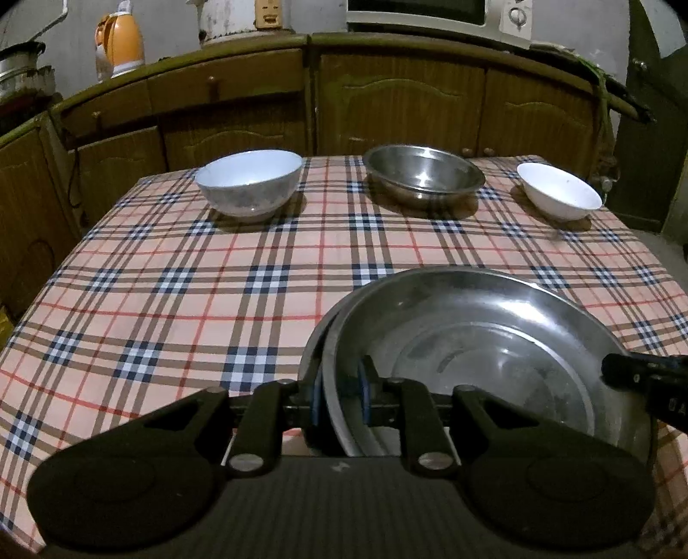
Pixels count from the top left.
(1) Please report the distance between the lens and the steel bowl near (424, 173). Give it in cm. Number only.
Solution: 43.8
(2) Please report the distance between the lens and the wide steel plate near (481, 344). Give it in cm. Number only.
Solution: 21.4
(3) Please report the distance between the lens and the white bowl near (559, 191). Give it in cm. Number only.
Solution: 42.8
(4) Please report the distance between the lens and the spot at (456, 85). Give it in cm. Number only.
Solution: 55.1
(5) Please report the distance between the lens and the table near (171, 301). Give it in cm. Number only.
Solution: 27.0
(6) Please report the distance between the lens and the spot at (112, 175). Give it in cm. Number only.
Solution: 66.8
